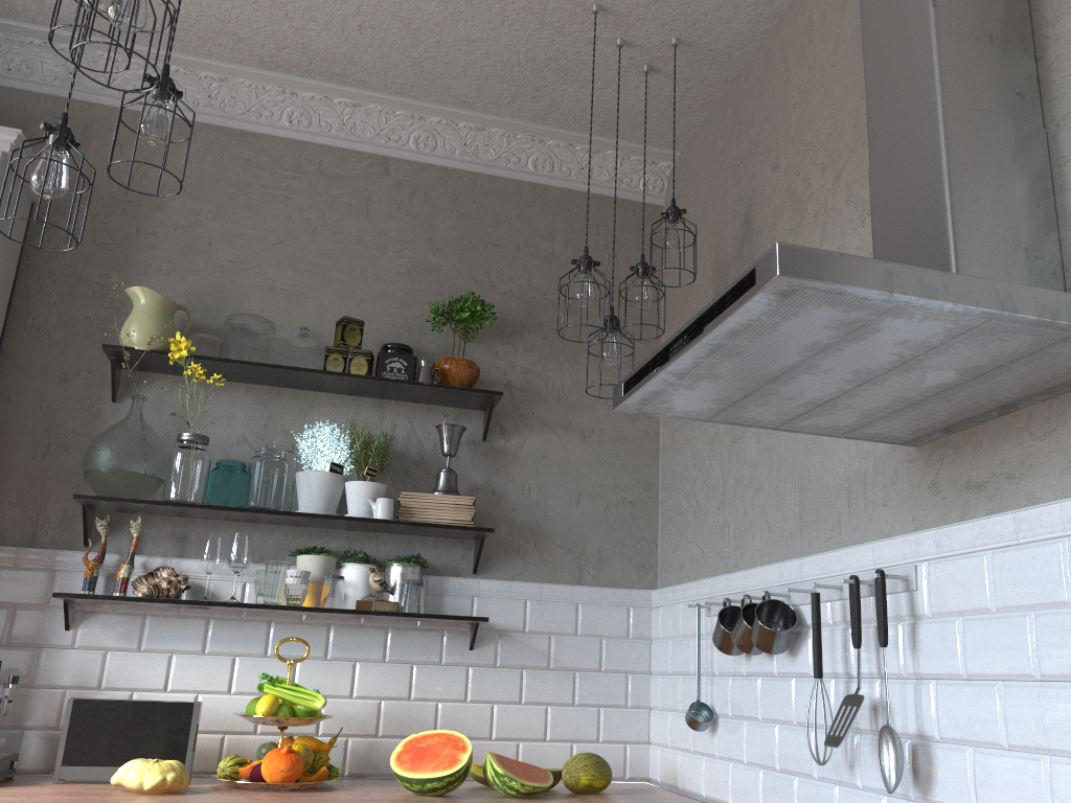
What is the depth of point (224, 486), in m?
3.04
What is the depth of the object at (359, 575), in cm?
314.6
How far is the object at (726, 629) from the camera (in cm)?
262.9
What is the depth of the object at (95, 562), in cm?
292.0
